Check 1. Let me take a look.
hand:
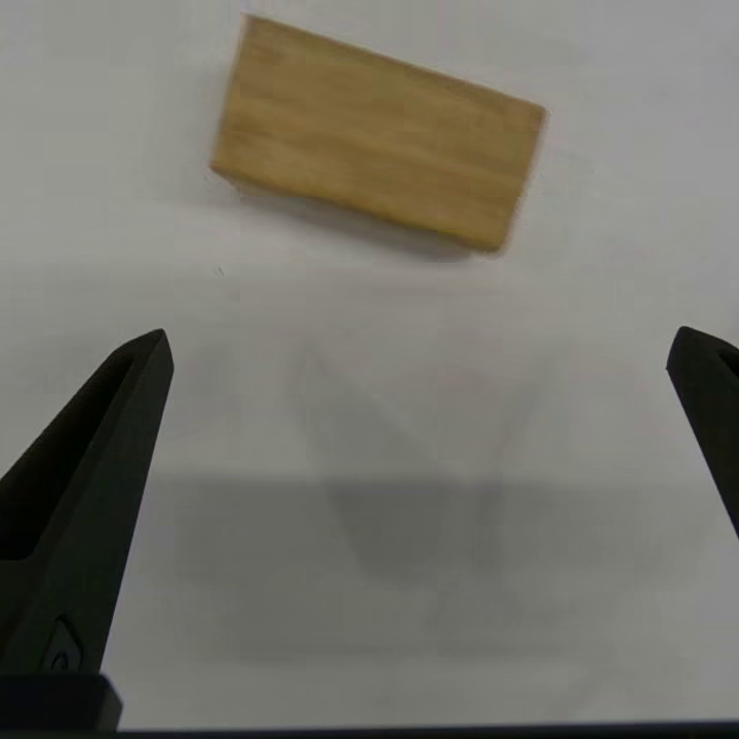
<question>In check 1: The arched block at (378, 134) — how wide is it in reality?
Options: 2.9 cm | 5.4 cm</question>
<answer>2.9 cm</answer>
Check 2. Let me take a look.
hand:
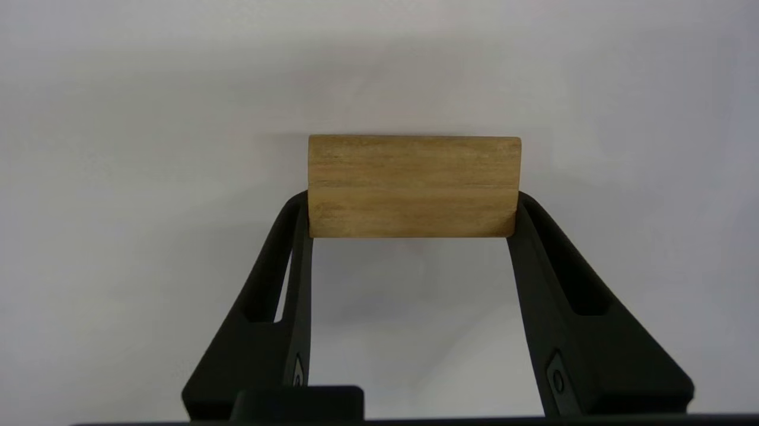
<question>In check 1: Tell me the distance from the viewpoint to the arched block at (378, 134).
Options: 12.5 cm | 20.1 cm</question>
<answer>12.5 cm</answer>
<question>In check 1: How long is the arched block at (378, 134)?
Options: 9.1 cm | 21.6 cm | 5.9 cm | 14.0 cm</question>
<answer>5.9 cm</answer>
